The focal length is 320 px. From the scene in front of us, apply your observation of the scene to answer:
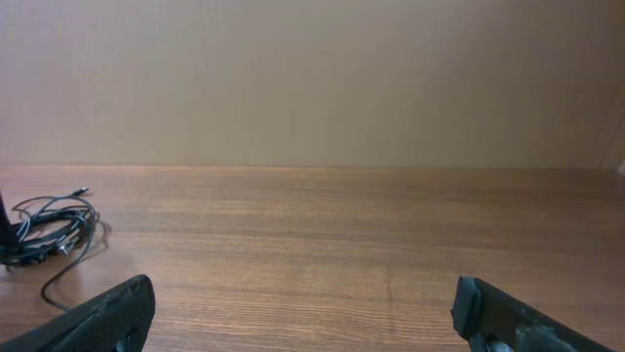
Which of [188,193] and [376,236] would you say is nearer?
[376,236]

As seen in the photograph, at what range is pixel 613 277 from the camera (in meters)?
0.353

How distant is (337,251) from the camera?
0.400 meters

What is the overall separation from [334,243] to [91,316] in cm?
36.1

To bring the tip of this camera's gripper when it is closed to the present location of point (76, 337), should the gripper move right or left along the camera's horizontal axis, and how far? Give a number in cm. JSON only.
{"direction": "left", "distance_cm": 4.7}

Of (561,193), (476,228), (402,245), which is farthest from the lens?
(561,193)

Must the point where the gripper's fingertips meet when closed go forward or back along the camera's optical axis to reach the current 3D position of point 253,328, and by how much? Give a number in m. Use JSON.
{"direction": "forward", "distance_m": 0.206}

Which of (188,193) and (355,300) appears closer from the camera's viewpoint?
(355,300)

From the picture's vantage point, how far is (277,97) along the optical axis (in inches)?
22.98

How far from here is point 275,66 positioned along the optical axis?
56.0 centimetres

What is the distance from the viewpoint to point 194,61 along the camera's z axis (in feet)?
1.851

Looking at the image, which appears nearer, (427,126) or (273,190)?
(273,190)

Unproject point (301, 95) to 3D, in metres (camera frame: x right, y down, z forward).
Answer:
(-0.015, -0.145, 0.579)

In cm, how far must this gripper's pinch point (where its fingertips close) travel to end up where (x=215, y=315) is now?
26.0

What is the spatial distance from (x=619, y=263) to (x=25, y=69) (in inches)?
38.32

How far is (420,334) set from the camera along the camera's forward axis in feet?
0.955

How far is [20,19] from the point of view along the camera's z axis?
0.550 meters

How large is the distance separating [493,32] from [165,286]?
1.992 ft

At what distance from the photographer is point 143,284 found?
8.8 cm

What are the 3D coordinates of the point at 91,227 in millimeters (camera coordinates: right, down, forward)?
(-313, 75, 451)

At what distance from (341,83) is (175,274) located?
40.3cm

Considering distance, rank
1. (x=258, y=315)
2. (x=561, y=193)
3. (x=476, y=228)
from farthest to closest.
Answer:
(x=561, y=193) > (x=476, y=228) > (x=258, y=315)

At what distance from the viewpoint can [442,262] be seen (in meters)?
0.378

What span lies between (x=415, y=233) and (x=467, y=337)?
1.169 ft

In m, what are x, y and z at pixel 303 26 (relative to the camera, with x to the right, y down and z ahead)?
(-0.010, -0.248, 0.529)

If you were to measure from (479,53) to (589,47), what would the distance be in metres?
0.174

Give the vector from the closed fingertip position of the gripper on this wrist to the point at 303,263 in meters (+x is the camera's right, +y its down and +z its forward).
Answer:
(-0.007, 0.072, 0.287)
